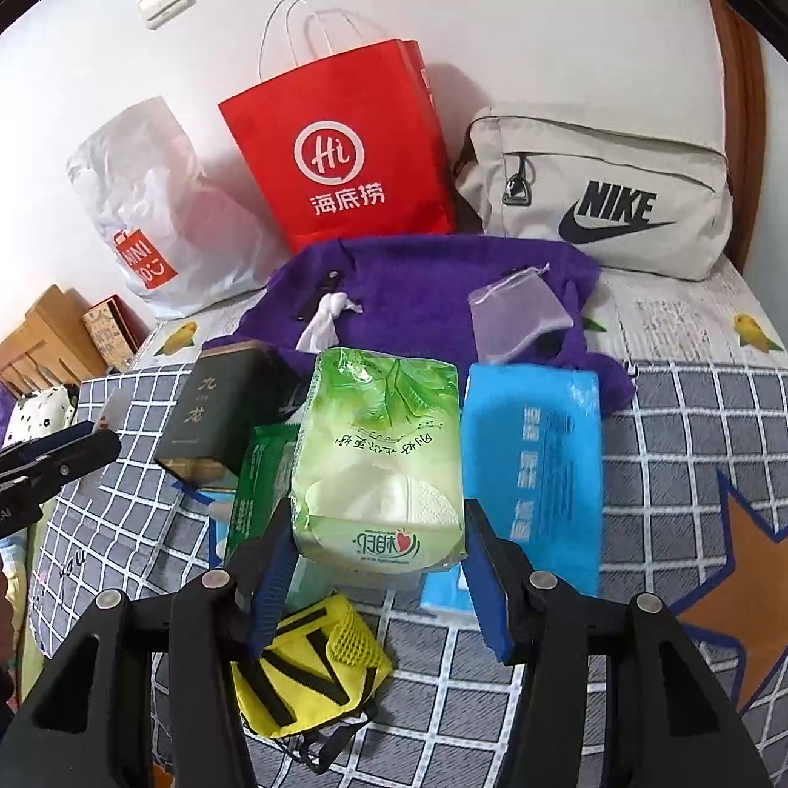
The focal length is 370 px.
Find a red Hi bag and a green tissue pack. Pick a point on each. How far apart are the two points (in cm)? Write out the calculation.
Red Hi bag: at (339, 140), depth ≈ 33.7 cm
Green tissue pack: at (376, 480), depth ≈ 11.1 cm
Difference across the image ≈ 32.8 cm
Depth difference = 33.7 − 11.1 = 22.6 cm
Total distance = √(difference across the image² + depth difference²) = √(32.8² + 22.6²) = 39.8 cm
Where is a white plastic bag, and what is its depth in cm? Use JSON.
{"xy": [188, 247], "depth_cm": 39.7}
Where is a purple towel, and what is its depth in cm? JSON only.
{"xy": [413, 285], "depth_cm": 39.9}
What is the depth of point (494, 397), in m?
0.219
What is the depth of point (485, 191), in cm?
37.0
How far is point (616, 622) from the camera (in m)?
0.063
